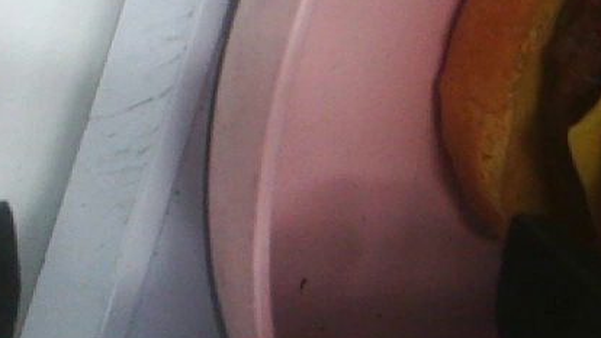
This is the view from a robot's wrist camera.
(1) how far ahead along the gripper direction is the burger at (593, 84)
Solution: 0.059 meters in the pointing direction.
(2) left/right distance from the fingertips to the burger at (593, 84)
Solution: My estimate is 0.079 meters to the right.
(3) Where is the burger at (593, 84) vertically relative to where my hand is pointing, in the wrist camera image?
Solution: Should be 0.007 meters up.
